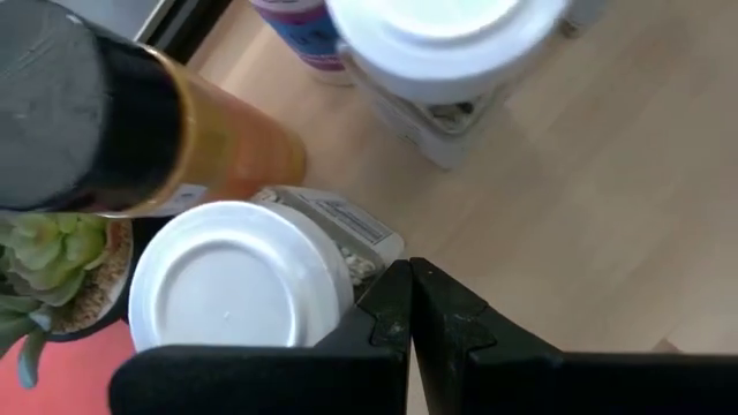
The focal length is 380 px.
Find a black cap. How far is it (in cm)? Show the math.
Position in the image: (90, 119)
Endpoints: (91, 24), (91, 210)
Apparent size = 210 - 24 = 186 px
Actual size ~ 3.8 cm
Depth = focal length * actual size / apparent size = 380 * 3.8 / 186 = 7.8 cm
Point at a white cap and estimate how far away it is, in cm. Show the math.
Position in the image: (242, 281)
Endpoints: (134, 278), (347, 271)
Apparent size = sqrt((347 - 134)**2 + (278 - 271)**2) = 213 px
Actual size ~ 4.4 cm
Depth = focal length * actual size / apparent size = 380 * 4.4 / 213 = 7.8 cm
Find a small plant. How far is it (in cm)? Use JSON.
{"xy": [52, 242], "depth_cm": 16.4}
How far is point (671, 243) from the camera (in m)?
0.155
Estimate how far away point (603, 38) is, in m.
0.157
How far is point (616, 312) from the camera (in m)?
0.158
